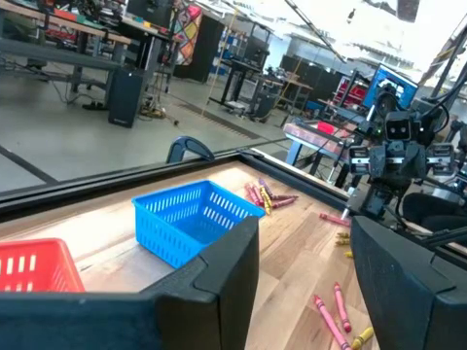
Operator: Report fingertip-to-blue basket at pixel (187, 214) range. Report lengths in inches.
Robot: about 15.2in
Operator: How far must the arm move sideways so the gripper is aligned with the crayon at pixel (321, 309)? Report lengths in inches.
Robot: right: 1.5in
Operator: Along the approach direction, how far is the orange basket at pixel (20, 265) past the fingertips? Report lengths in inches.
Robot: about 4.3in
Operator: Does aligning the hand with the orange basket at pixel (20, 265) involve moving right? Yes or no?
Robot: no
Operator: If the hand keeps moving straight where it points, how far until the fingertips are level with the crayon at pixel (321, 309)? Report lengths in inches.
Robot: about 8.4in
